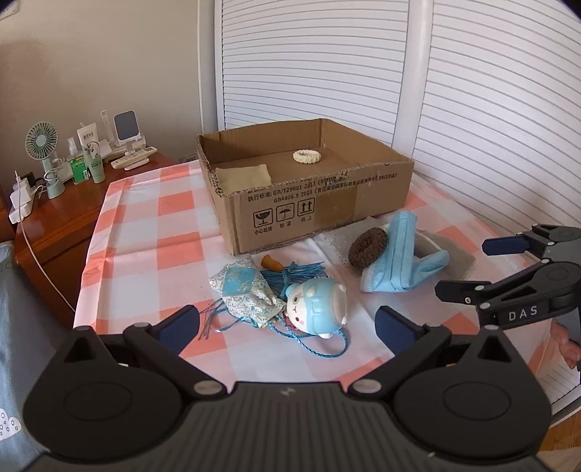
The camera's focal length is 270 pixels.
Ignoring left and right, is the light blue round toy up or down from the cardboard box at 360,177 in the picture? down
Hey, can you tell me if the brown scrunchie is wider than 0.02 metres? yes
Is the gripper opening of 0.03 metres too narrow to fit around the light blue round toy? yes
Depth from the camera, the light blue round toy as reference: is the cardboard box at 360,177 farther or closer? farther
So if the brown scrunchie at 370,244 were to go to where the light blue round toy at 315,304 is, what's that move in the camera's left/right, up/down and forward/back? 0.067 metres left, then 0.044 metres down, then 0.082 metres back
